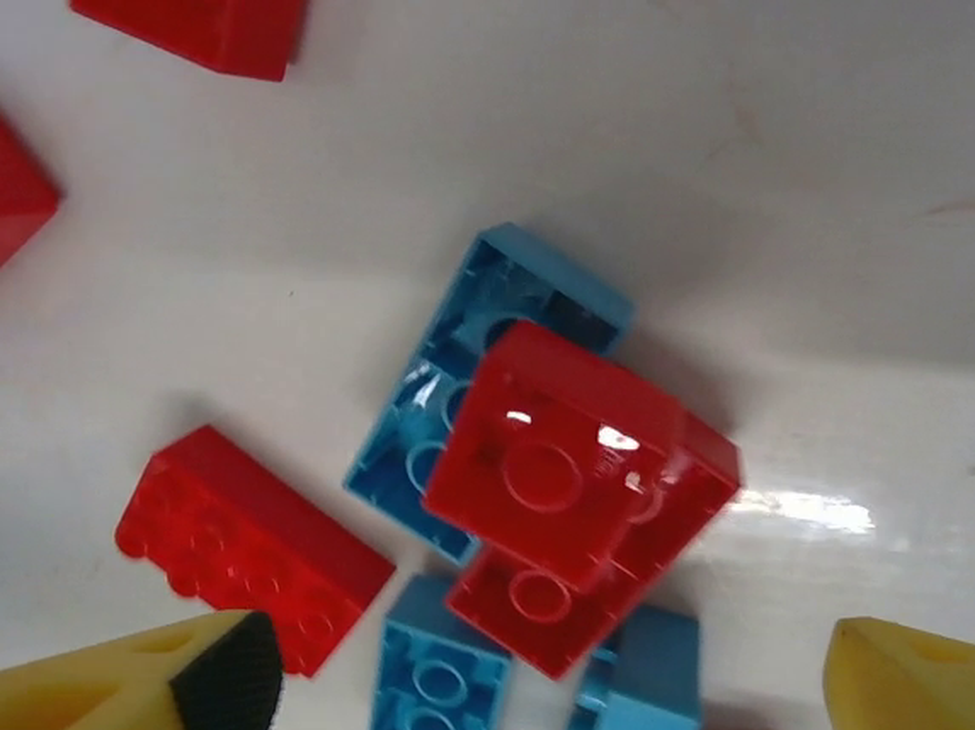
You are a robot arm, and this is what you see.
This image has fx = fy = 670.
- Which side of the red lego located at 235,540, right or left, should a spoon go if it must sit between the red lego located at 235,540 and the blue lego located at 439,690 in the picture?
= right
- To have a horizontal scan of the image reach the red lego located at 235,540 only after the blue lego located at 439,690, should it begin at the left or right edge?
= right
